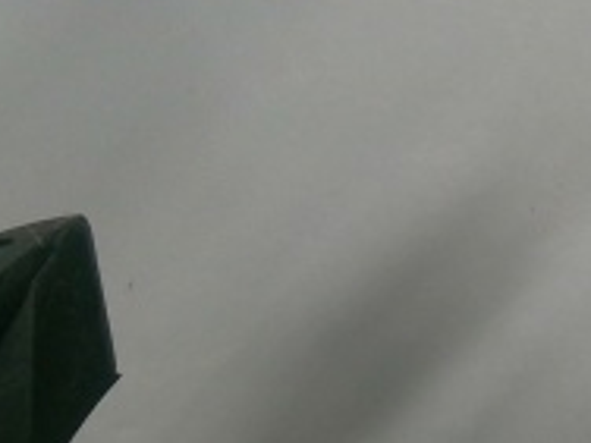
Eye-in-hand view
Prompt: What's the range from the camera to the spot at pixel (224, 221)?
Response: 0.152m

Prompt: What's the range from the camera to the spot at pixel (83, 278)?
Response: 0.088m

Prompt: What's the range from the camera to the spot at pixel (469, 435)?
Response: 0.152m

